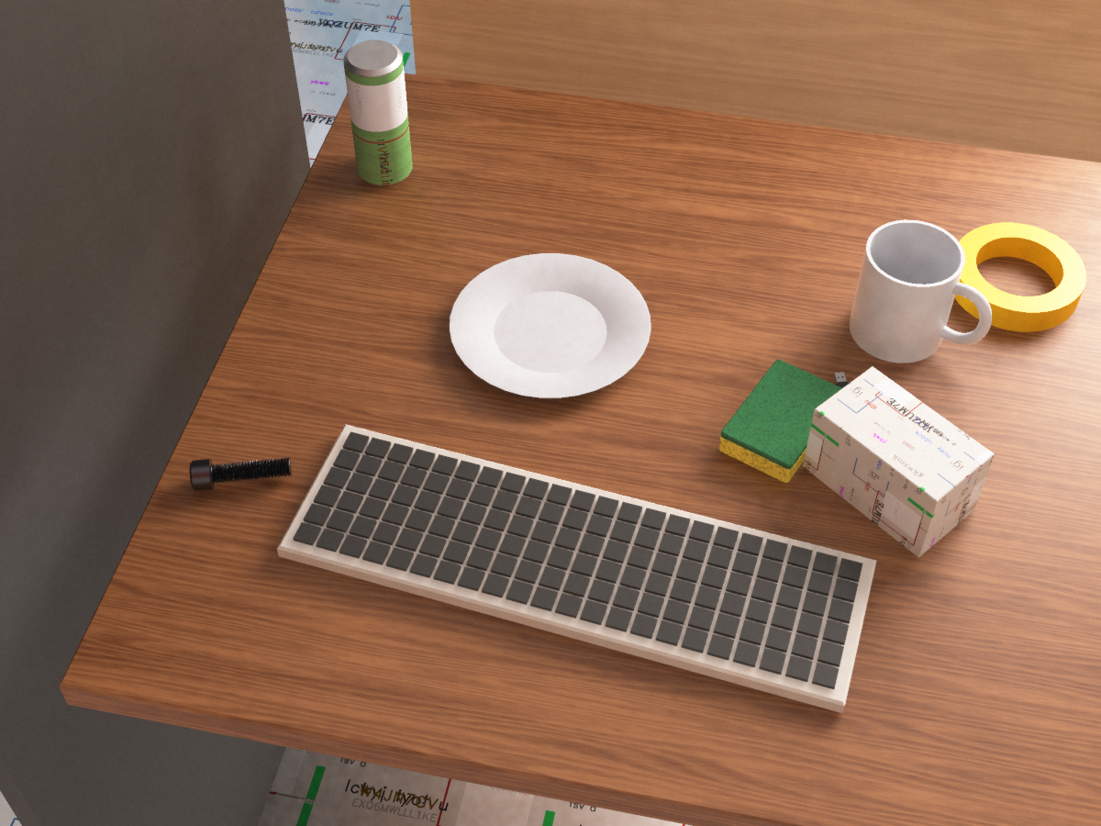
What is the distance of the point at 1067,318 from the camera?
1286 mm

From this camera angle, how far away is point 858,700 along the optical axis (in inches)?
40.95

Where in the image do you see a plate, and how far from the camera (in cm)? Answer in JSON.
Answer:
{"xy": [550, 325], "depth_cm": 127.6}

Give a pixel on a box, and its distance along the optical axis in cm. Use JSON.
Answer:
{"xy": [896, 460], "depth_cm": 109.1}

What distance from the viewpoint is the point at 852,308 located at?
1268 millimetres

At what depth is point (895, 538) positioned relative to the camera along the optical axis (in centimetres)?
113.0

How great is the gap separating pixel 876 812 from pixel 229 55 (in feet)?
2.918

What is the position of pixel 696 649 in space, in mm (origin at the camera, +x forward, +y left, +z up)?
(1048, -105, -169)

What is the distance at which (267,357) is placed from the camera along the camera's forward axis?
4.123 feet

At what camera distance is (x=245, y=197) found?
1.476 m

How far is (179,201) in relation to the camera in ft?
4.318

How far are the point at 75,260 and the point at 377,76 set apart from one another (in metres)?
0.325

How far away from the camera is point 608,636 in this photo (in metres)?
1.058

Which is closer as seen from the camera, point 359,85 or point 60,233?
point 60,233

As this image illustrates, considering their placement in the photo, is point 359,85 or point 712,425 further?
point 359,85

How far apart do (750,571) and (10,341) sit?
0.566 meters

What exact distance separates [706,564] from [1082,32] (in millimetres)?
832

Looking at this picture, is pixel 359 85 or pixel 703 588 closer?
pixel 703 588

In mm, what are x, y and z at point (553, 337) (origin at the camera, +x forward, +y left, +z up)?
(1267, -3, 65)
